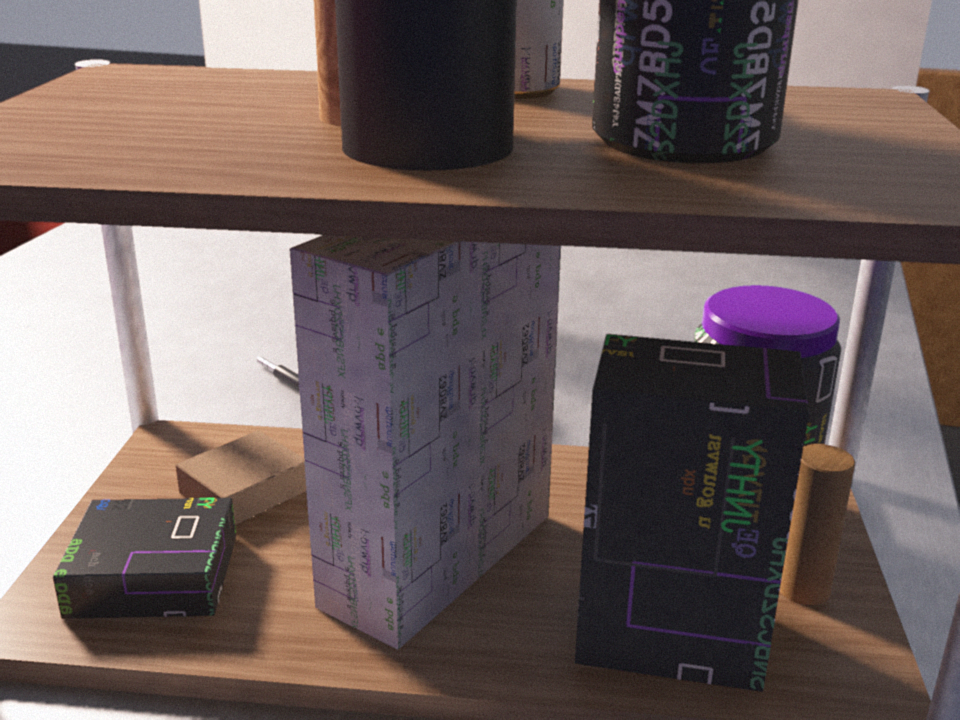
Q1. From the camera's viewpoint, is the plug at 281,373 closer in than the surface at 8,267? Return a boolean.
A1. true

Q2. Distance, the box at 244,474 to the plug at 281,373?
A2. around 20.0 cm

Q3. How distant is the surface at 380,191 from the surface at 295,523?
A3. around 29.7 cm

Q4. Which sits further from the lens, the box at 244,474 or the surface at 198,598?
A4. the box at 244,474

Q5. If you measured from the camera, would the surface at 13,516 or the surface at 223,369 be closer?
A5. the surface at 13,516

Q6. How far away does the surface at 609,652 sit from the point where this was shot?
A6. around 54.5 cm

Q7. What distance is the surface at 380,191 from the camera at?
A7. around 43.4 cm

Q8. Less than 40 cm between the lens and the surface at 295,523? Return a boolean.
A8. false

